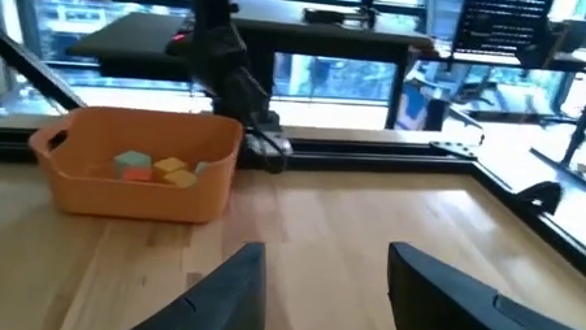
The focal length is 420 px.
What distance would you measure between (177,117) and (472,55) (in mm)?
2008

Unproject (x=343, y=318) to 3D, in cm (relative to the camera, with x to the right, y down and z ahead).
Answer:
(4.2, 12.9, 34.6)

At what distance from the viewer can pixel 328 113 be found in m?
3.323

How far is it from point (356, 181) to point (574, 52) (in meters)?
2.598

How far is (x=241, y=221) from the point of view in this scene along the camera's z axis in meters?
0.466

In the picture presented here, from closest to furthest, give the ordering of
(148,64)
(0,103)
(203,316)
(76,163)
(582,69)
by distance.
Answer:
1. (203,316)
2. (76,163)
3. (148,64)
4. (582,69)
5. (0,103)

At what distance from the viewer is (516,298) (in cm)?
39.2

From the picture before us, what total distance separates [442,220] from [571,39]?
236.2cm

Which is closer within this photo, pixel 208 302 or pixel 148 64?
pixel 208 302

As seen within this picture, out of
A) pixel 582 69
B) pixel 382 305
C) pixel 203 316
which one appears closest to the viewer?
pixel 203 316

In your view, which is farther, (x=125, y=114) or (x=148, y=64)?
(x=148, y=64)

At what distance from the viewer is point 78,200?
427mm

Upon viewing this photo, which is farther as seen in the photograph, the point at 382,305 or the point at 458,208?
the point at 458,208

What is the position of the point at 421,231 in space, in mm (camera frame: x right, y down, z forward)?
(148, 77, 484)

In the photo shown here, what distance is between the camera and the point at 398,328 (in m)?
0.096

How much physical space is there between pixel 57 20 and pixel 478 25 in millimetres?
2637

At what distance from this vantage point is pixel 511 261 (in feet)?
1.468

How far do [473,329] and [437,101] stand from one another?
8.725 ft

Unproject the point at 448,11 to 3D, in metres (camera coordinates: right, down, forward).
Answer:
(1.113, -1.094, 3.067)

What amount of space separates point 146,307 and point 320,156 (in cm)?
34.2

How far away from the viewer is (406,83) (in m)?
2.824

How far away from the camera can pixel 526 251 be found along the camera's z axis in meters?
0.469

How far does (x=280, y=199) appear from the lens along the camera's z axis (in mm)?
518
